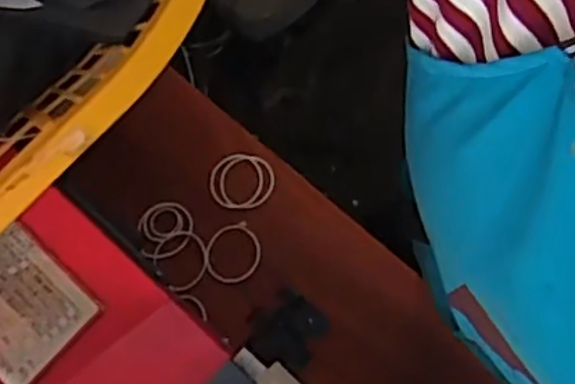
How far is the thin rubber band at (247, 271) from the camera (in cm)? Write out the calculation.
Edge pixels: (233, 223), (233, 285)
True size ≈ 5.1 cm
Size in the image = 285 - 223 = 62 px
Focal length ≈ 790 px
Depth = focal length * true size / size in the image = 790 * 5.1 / 62 = 65.0 cm
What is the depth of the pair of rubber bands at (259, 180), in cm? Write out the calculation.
Edge pixels: (208, 182), (275, 182)
True size ≈ 5.8 cm
Size in the image = 275 - 208 = 67 px
Depth = focal length * true size / size in the image = 790 * 5.8 / 67 = 68.4 cm
